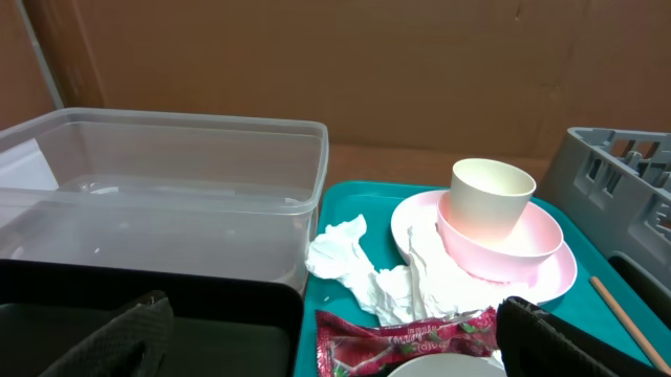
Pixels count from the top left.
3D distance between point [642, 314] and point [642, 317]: 0.003 meters
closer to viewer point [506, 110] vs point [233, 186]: Point [233, 186]
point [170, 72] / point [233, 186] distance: 0.274 meters
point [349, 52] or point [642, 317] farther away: Point [349, 52]
